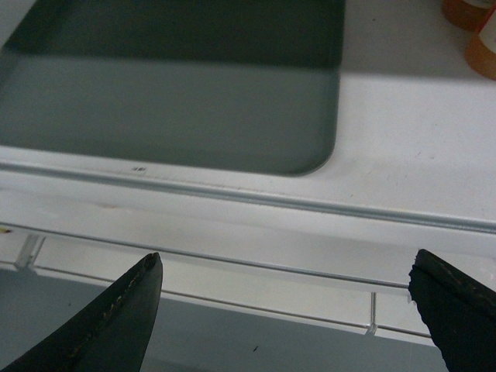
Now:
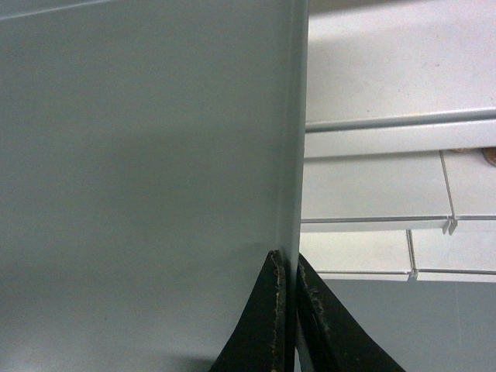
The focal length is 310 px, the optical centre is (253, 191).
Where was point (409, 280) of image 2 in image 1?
[367, 334]
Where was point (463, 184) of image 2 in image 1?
hidden
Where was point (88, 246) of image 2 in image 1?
out of view
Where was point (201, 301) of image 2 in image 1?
out of view
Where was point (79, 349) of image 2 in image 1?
out of view
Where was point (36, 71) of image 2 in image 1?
out of view
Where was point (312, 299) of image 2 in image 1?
on the gripper
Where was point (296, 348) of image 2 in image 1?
on the gripper
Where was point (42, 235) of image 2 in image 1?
out of view
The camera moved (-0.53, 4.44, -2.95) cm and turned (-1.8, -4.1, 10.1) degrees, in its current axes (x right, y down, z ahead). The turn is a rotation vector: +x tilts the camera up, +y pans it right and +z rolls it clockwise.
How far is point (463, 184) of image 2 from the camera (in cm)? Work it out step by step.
Same point in image 1: hidden, so can't triangulate
Estimated depth: about 50.9 cm
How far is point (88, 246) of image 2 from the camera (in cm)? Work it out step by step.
Same point in image 1: out of view, so can't triangulate
Estimated depth: about 12.5 cm
